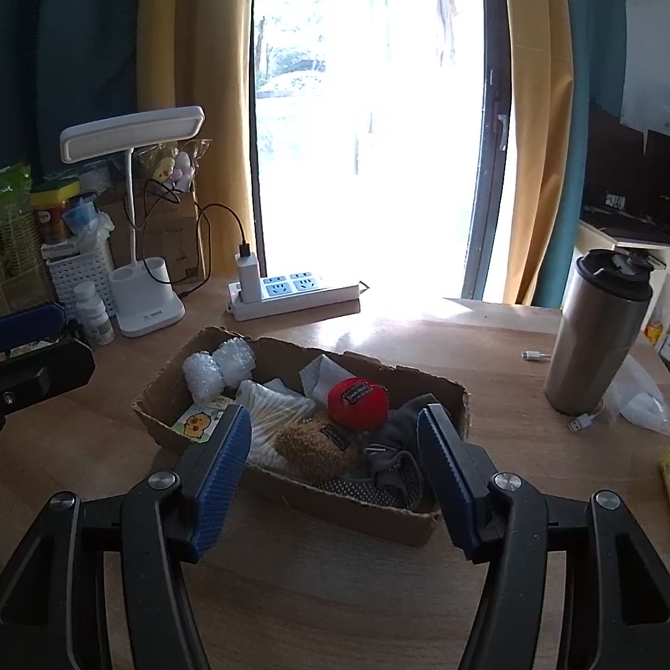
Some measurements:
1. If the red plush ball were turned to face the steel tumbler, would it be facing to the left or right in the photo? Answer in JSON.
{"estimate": "right"}
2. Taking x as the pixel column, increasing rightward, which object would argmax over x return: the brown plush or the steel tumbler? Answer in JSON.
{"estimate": "the steel tumbler"}
